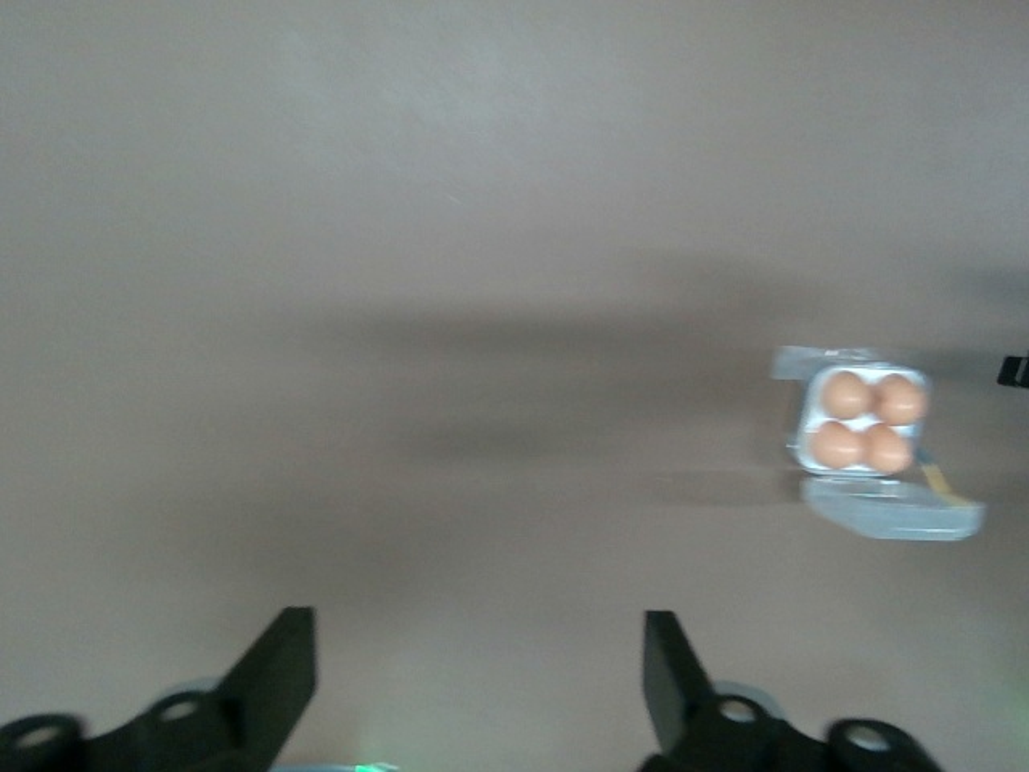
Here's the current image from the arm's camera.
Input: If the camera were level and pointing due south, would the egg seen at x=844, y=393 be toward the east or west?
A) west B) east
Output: A)
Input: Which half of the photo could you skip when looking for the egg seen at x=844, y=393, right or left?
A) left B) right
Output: A)
